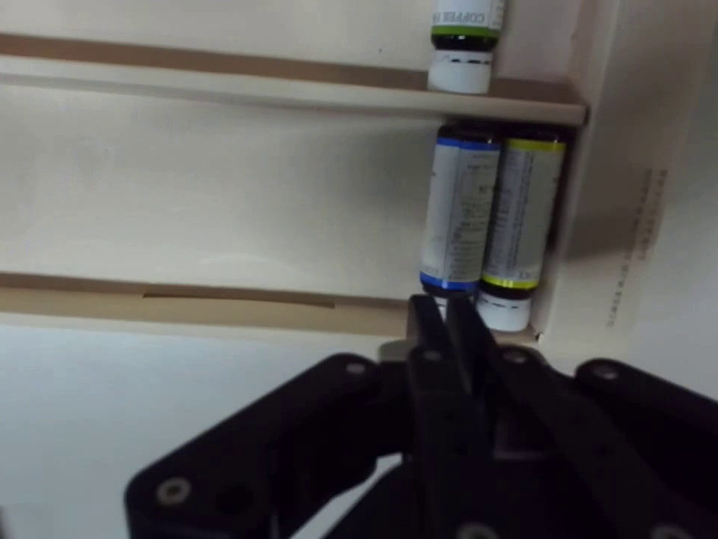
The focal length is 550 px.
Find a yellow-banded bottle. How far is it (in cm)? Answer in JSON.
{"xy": [523, 213], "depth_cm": 20.1}
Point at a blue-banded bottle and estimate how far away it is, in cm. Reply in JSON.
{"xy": [461, 209], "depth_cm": 19.7}
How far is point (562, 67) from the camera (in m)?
0.206
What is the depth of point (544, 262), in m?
0.217
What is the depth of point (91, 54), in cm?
19.5
